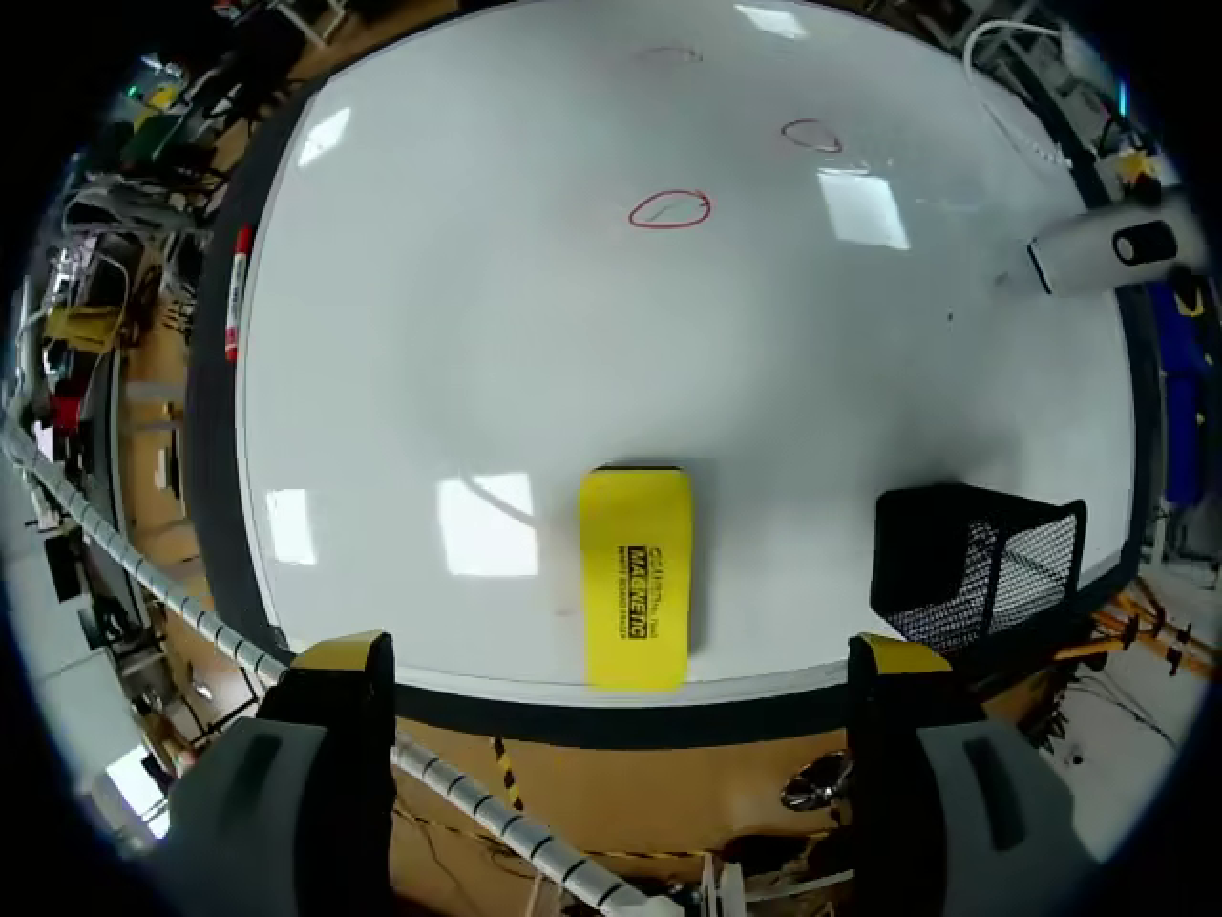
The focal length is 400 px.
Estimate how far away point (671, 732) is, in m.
0.211
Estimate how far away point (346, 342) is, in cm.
20.2
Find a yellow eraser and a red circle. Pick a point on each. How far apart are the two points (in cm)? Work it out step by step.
Yellow eraser: pixel (634, 511), depth ~ 17.1 cm
Red circle: pixel (638, 218), depth ~ 18.4 cm
Difference in the image plane ~ 15.0 cm
Depth difference = 18.4 - 17.1 = 1.3 cm
Total distance = sqrt(difference in the image plane**2 + depth difference**2) = sqrt(15.0**2 + 1.3**2) = 15.1 cm
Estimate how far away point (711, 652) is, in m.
0.200
